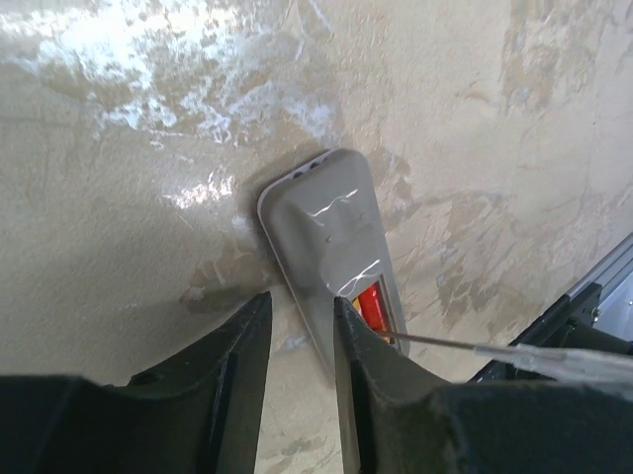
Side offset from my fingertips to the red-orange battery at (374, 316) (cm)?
3.3 to the right
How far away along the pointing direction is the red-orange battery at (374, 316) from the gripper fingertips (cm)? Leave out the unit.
1.6
